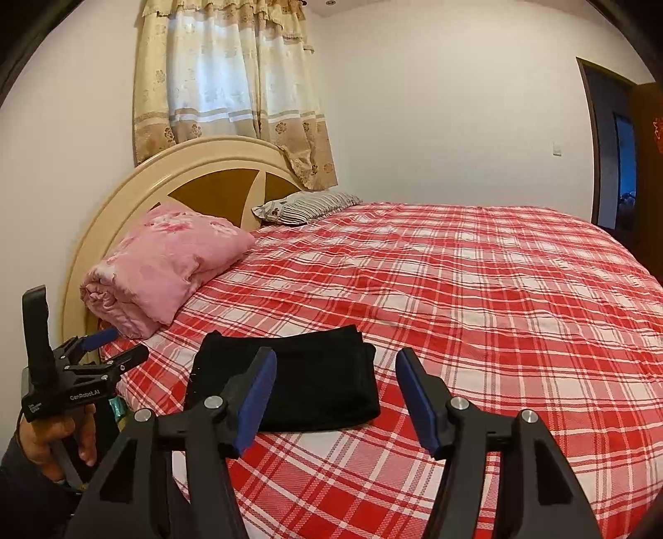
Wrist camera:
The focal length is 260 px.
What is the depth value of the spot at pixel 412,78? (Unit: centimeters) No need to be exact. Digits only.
152
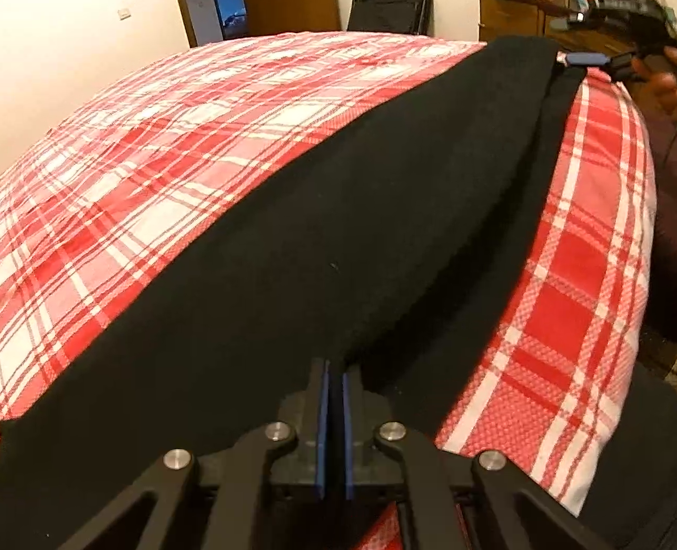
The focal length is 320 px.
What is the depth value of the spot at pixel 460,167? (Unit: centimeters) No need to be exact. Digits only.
17
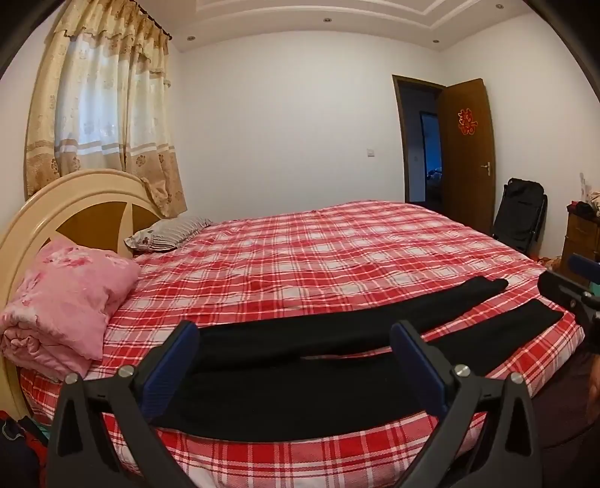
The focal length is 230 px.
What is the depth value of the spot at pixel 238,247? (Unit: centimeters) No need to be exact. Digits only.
98
